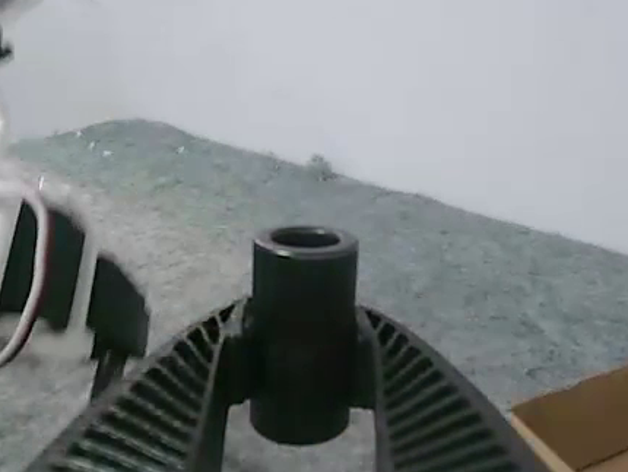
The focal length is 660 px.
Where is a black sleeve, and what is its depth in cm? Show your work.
Location: (305, 313)
Opposite edges: (297, 445), (305, 226)
Size in pixels = sqrt((305 - 297)**2 + (445 - 226)**2) = 219 px
True size ~ 4.0 cm
Distance = focal length * true size / size in pixels = 660 * 4.0 / 219 = 12.1 cm
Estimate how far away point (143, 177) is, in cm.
59.7
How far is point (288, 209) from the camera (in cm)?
52.8
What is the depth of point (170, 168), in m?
0.623
